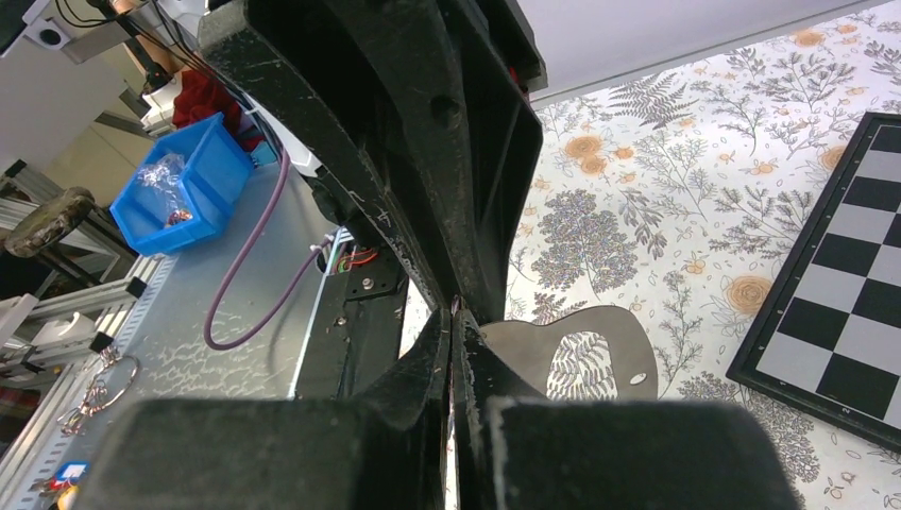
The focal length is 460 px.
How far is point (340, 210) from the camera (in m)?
0.521
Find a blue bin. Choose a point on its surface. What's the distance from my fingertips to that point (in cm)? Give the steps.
Where the fingertips would meet: at (452, 316), depth ≈ 14.9 cm
Blue bin: at (217, 170), depth ≈ 80.2 cm
Ahead = object depth - fingertip depth = 80.2 - 14.9 = 65.3 cm
Right of the fingertips ≈ -41.6 cm
Down from the fingertips ≈ -17.6 cm
Straight-line distance = sqrt(ahead^2 + right^2 + down^2) = sqrt(65.3^2 + (-41.6)^2 + (-17.6)^2) = 79.4 cm
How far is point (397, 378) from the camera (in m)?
0.088
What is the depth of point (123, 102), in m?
2.440
